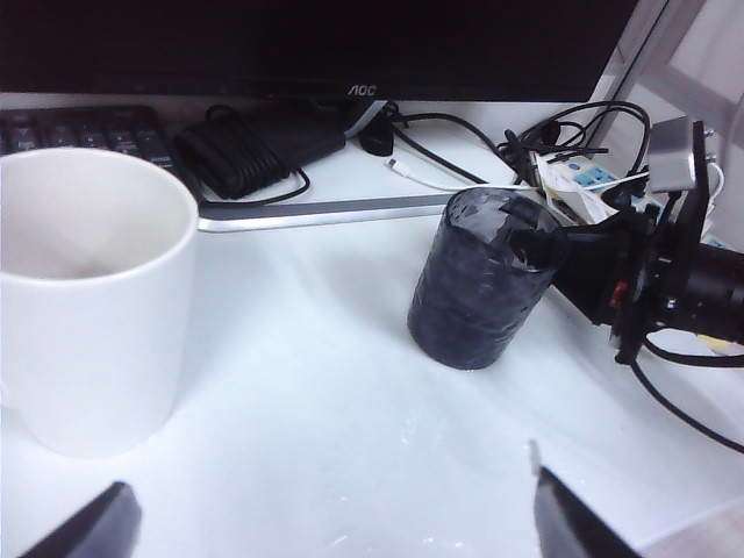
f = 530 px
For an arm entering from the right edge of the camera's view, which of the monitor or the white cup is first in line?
the monitor

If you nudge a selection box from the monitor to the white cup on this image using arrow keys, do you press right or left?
left

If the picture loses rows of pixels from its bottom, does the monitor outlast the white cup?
yes

